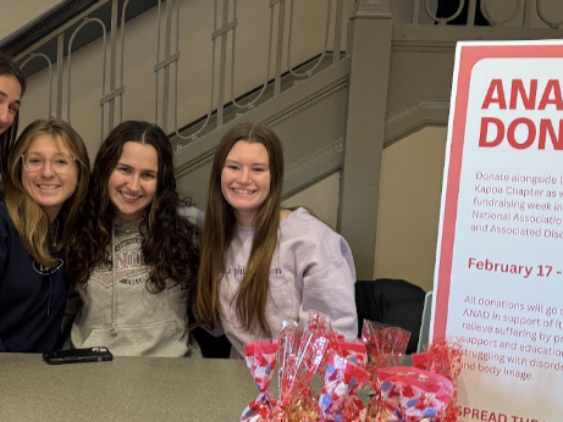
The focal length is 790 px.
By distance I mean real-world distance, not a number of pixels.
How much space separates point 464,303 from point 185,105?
336 cm

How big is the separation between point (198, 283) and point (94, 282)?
0.29 meters

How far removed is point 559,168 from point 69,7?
3.03m

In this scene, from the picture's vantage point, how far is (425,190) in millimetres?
3236

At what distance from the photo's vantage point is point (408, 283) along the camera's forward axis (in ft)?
9.57

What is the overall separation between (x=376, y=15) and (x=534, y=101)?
6.09 ft

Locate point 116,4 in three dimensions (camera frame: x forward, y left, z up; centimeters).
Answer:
(383, 81, 101)

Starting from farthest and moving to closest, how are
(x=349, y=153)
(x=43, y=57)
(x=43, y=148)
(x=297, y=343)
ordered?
(x=43, y=57) > (x=349, y=153) > (x=43, y=148) > (x=297, y=343)

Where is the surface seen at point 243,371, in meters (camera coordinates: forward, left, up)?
(1.77, 0.09, -0.36)

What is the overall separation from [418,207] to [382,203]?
0.14 meters

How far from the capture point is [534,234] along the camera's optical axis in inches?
53.7

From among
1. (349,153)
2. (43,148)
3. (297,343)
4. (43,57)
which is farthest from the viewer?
(43,57)

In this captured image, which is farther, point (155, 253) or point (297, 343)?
point (155, 253)

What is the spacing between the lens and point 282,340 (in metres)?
1.36

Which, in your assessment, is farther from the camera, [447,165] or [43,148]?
[43,148]

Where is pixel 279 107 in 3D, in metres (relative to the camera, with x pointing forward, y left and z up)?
(3.21, 0.02, 0.41)

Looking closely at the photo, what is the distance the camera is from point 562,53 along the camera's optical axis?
1.37 metres

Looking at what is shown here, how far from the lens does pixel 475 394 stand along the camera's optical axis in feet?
4.57

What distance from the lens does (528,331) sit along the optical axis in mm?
1359

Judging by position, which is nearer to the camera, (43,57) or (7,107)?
(7,107)

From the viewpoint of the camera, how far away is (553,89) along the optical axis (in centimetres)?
136

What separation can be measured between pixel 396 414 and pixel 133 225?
1.16 metres

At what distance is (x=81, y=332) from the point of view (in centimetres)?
218
